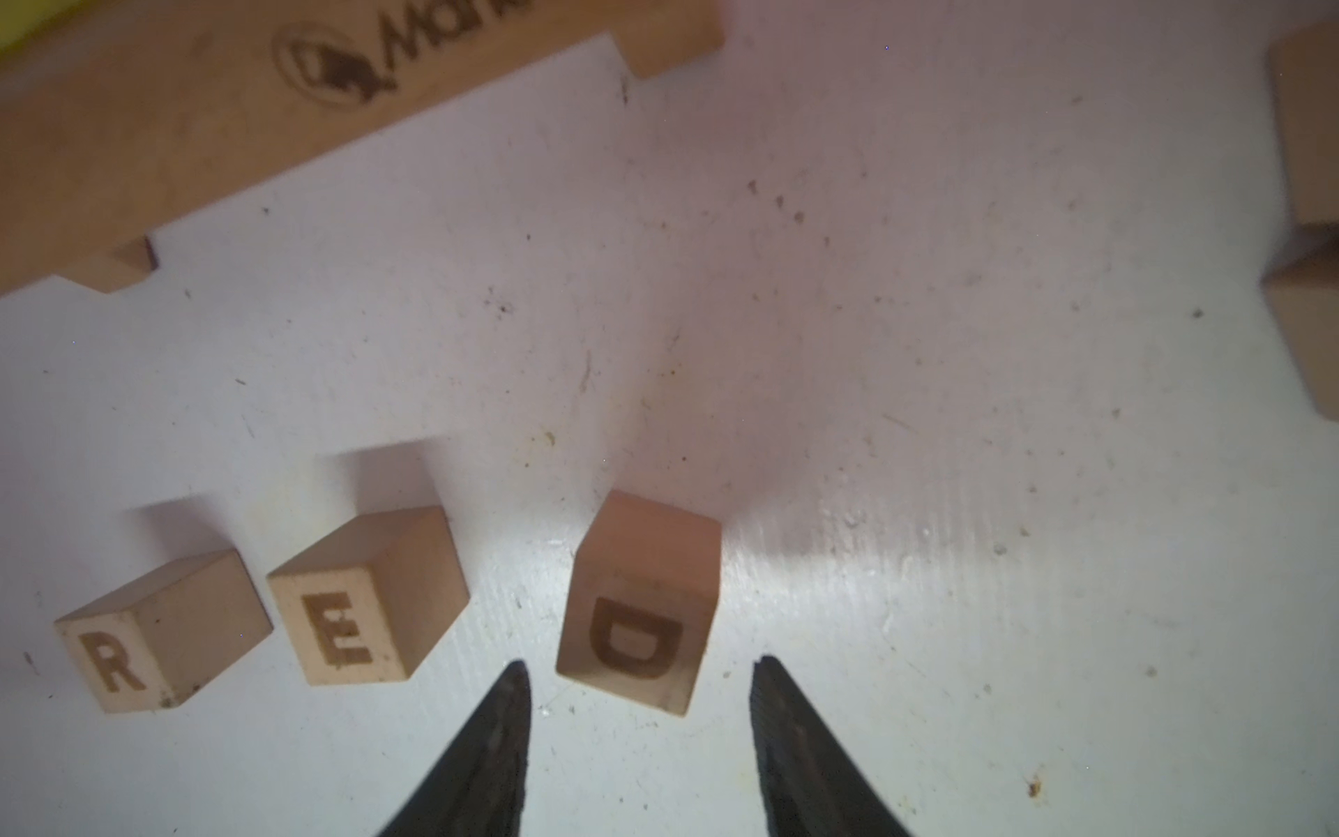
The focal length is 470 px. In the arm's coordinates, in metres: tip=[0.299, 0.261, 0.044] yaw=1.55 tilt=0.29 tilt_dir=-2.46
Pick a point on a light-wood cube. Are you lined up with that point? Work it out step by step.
Light-wood cube: pixel (644, 591)
Going straight down, the gripper lands at: (653, 685)
Offset right in the image ≈ -0.002 m
Offset up in the image ≈ 0.019 m
Image right, in the arm's axes = (cos(yaw), sin(yaw)) = (cos(1.55), sin(1.55)) = (0.021, 1.000)
Image up, in the arm's axes = (-sin(yaw), cos(yaw)) = (-1.000, 0.021)
Move = offset right · image right + offset up · image up = -0.002 · (0.021, 1.000) + 0.019 · (-1.000, 0.021) = (-0.019, -0.002) m
Goal = tip + move = (0.299, 0.261) + (-0.019, -0.002) = (0.280, 0.259) m
Length of the move = √((-0.019)² + (-0.002)²) = 0.019 m
Lined up (within 0.02 m)? 0.019 < 0.02, so yes
